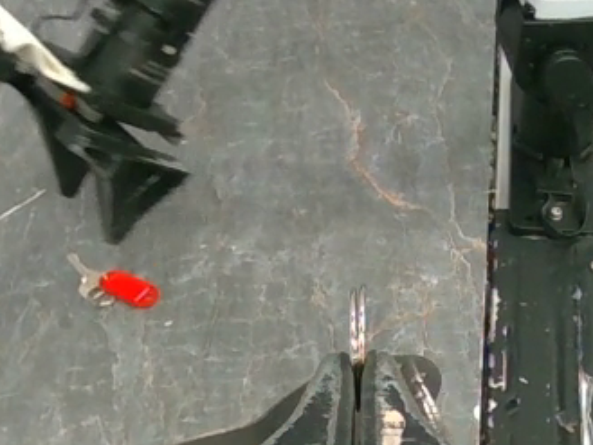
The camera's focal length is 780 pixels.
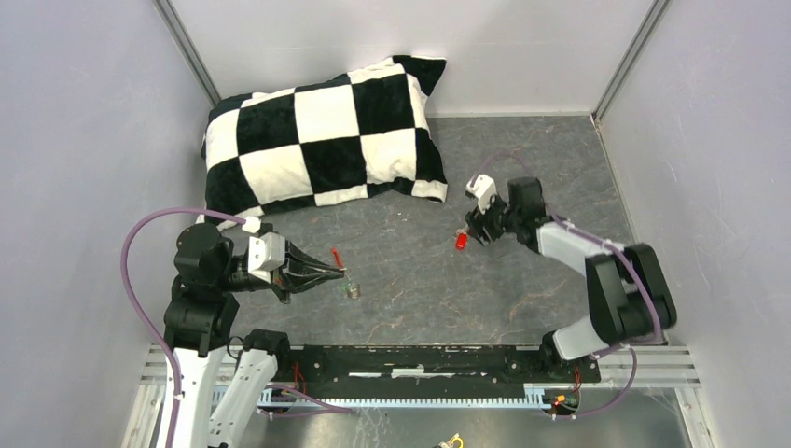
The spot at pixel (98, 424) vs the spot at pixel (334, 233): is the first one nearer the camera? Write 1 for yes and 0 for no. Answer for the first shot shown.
1
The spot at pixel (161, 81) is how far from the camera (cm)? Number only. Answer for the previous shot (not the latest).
51.1
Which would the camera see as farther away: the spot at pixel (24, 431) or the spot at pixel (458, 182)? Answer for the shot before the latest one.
spot at pixel (458, 182)
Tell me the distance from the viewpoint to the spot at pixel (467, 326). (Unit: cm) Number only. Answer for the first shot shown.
53.4
